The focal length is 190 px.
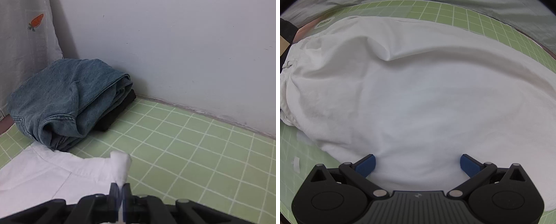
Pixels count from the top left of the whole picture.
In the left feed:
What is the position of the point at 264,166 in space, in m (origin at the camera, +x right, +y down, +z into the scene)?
(0.220, 0.084, 0.262)

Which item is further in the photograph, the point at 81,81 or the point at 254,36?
the point at 81,81

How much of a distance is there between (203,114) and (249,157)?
0.487 ft

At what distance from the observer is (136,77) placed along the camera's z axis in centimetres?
48.5

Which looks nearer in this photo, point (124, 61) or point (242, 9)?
point (242, 9)

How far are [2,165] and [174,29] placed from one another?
477 millimetres

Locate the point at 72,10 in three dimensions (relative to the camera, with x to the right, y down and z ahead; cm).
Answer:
(-18.2, -30.5, 47.6)

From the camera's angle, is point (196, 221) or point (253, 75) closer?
point (196, 221)

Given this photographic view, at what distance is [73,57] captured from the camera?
58.7 cm

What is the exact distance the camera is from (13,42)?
442 mm

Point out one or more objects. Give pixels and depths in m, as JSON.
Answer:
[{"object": "pale wall", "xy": [194, 26], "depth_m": 0.324}]

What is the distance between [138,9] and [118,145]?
0.963 feet

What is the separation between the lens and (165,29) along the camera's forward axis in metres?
0.364

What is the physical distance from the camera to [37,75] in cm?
43.5

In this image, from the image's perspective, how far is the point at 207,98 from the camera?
39.2 cm

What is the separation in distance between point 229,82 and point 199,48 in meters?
0.088

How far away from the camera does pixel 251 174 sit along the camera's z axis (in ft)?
0.835

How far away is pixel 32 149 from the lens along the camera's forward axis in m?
0.352
